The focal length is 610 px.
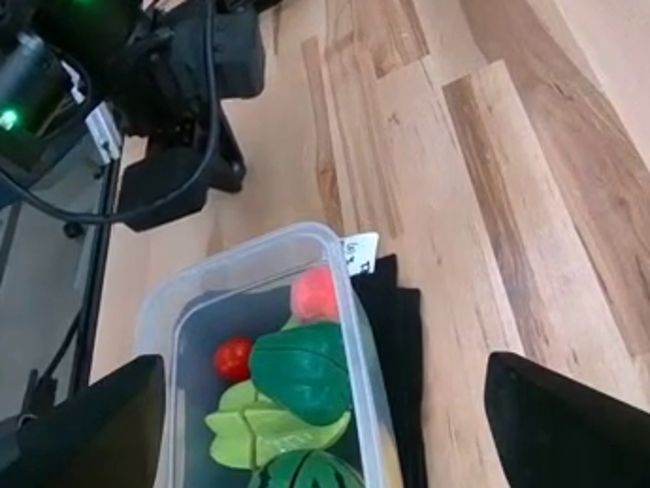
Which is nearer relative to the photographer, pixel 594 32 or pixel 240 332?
pixel 240 332

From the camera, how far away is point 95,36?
1.064ft

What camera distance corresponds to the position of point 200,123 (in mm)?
370

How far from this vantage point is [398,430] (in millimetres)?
316

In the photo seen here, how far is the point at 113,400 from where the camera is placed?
82 mm

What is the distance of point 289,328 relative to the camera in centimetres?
32.1

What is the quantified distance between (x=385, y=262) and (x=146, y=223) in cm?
14.5

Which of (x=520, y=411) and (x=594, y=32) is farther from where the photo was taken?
(x=594, y=32)

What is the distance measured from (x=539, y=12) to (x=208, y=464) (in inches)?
14.29

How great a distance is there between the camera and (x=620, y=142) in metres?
0.352

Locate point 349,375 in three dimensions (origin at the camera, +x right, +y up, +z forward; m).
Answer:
(0.010, -0.058, 0.269)

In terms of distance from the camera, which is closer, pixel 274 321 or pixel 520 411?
pixel 520 411

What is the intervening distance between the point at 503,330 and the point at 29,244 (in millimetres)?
2248

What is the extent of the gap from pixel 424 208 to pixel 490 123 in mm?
70

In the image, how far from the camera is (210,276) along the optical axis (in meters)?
0.329

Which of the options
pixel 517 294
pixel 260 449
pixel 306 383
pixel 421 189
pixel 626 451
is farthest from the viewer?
pixel 421 189

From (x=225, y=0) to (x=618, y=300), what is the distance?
1.597ft

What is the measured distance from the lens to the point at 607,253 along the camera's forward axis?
1.050 feet

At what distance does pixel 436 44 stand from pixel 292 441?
1.037ft

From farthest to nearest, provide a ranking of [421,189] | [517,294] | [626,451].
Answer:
[421,189]
[517,294]
[626,451]

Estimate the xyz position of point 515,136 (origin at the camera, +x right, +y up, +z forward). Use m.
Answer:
(0.115, 0.065, 0.387)

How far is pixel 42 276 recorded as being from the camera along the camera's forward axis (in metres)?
2.063

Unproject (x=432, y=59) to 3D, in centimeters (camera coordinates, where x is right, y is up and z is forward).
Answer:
(7.7, 13.4, 46.0)
